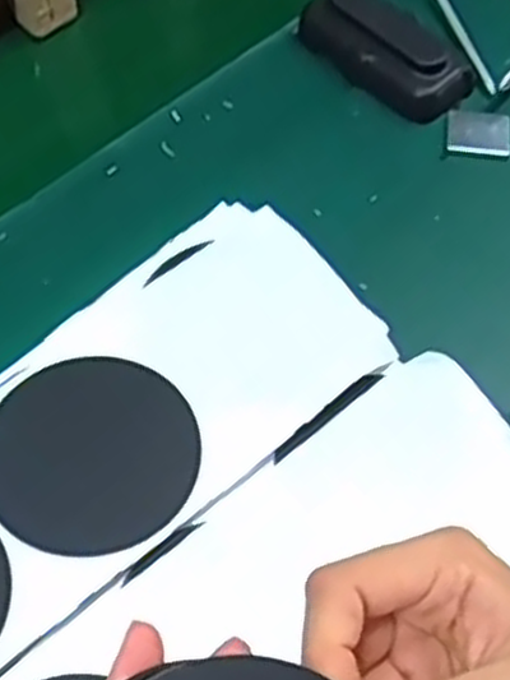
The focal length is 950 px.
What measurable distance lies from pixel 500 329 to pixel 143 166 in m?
0.218

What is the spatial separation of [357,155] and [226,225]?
102 mm

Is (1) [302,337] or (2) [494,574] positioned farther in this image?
(1) [302,337]

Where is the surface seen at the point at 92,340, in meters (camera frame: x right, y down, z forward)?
(-0.077, 0.001, 0.458)

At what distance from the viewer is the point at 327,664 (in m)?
0.241

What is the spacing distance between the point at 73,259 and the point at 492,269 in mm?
225

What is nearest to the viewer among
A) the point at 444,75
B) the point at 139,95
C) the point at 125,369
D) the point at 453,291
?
the point at 125,369

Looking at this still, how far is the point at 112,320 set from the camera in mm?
463

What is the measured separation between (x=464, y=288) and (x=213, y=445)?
159mm

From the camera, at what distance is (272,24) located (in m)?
0.691

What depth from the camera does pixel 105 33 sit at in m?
0.630

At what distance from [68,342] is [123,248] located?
0.094 meters

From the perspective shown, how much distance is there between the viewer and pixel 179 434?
0.432 metres

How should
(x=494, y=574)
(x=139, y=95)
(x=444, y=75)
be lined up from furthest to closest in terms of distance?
(x=139, y=95) → (x=444, y=75) → (x=494, y=574)

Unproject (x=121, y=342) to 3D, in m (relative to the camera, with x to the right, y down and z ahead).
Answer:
(-0.062, 0.002, 0.456)

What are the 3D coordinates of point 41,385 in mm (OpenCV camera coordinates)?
(-97, 22, 440)

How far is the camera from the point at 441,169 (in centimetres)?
54.7

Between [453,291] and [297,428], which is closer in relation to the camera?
[297,428]

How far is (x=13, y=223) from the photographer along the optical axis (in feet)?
1.722

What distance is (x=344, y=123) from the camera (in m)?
0.563

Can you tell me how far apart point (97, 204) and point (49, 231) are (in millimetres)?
31

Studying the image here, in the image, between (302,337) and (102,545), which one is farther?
(302,337)

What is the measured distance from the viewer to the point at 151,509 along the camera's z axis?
413mm
